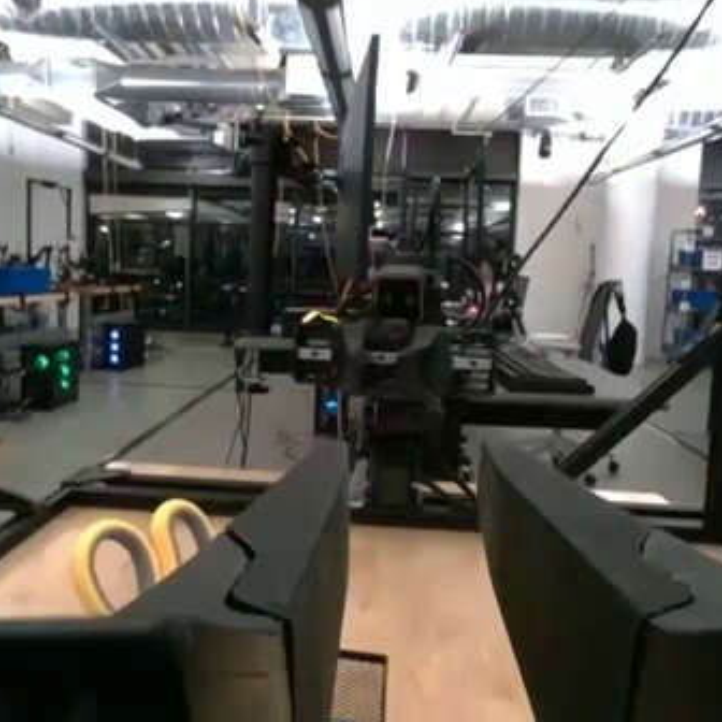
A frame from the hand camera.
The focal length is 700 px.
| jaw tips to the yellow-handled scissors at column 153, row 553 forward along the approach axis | 0.159 m |
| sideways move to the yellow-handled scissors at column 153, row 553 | left: 0.094 m |
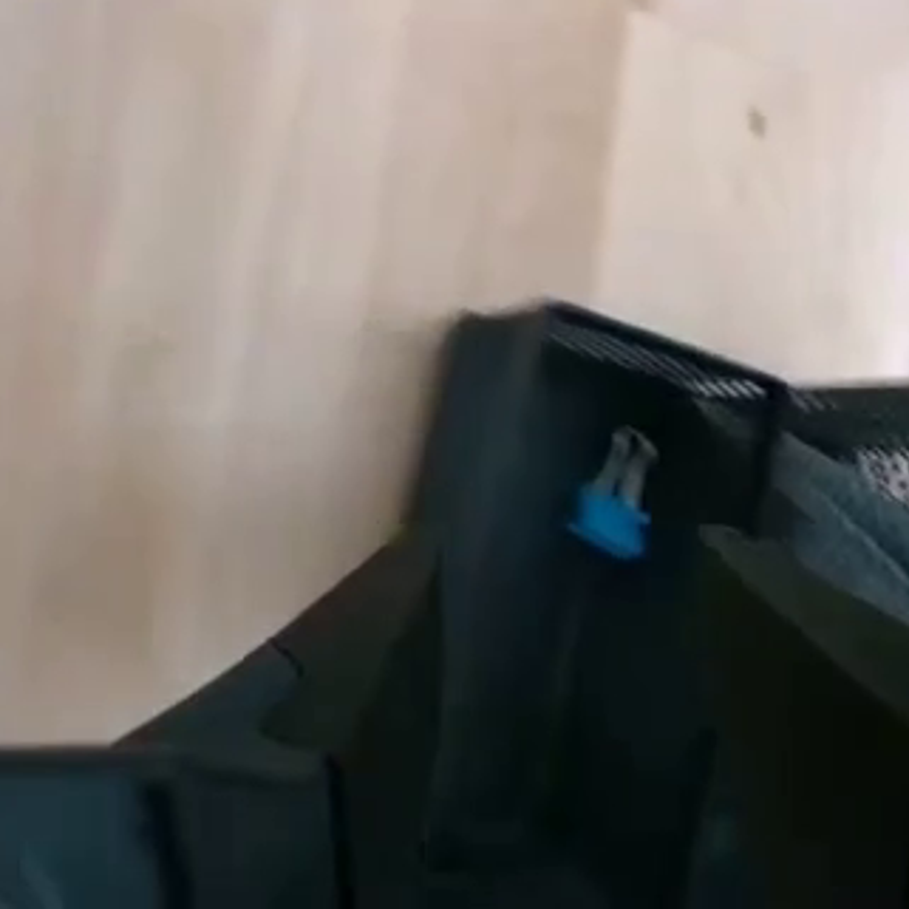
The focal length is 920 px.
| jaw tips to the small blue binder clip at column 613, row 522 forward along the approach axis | 0.064 m |
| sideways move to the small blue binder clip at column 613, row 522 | right: 0.016 m |
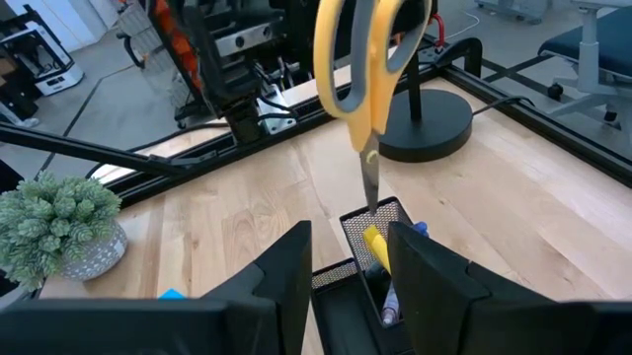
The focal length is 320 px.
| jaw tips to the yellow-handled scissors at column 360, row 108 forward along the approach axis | 0.085 m |
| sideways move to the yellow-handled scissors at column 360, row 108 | right: 0.014 m |
